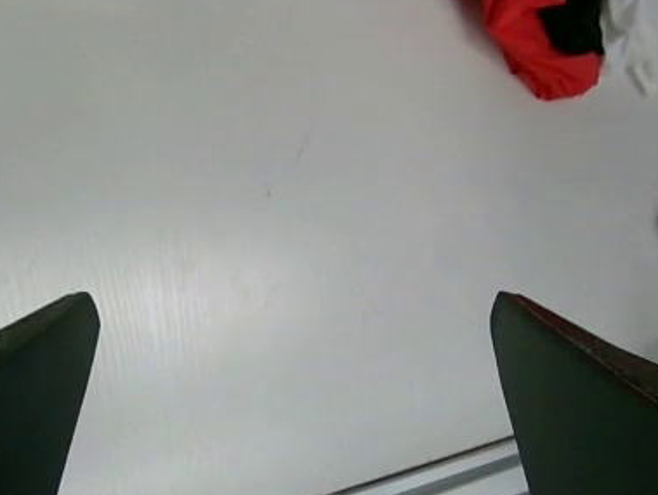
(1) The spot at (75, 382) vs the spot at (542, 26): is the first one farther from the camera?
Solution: no
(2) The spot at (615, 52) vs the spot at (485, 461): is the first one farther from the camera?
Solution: yes
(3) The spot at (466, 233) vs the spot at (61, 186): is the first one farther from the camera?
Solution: yes
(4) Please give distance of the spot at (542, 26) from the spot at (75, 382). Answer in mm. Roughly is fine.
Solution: 538
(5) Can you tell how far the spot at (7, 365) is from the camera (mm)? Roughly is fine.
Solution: 103
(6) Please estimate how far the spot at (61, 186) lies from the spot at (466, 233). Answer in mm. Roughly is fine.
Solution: 303
